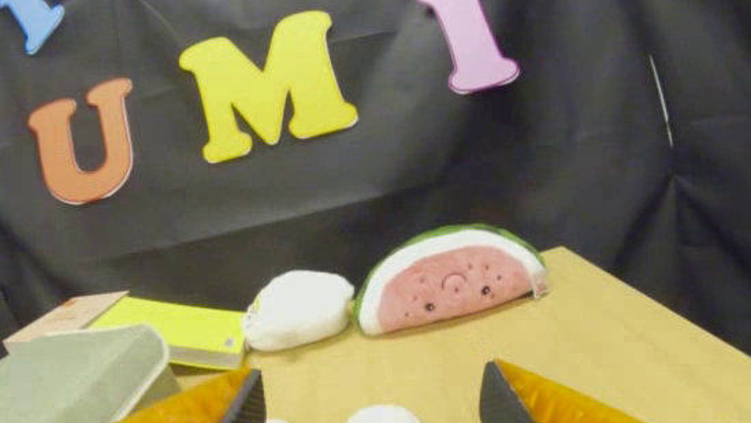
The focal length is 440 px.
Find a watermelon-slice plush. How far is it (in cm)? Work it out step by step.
Location: (461, 268)
Edge pixels: (359, 293), (536, 252)
Apparent size = √((536 − 359)² + (293 − 252)²) = 182 px
True size ≈ 27.3 cm
Depth = focal length × true size / apparent size = 440 × 27.3 / 182 = 66.0 cm
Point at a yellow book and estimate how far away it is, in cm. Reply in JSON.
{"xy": [200, 330], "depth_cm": 62.2}
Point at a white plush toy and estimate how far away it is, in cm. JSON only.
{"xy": [297, 312], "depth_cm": 62.8}
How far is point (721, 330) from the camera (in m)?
0.799
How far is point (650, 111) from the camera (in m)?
0.888
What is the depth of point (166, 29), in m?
0.853
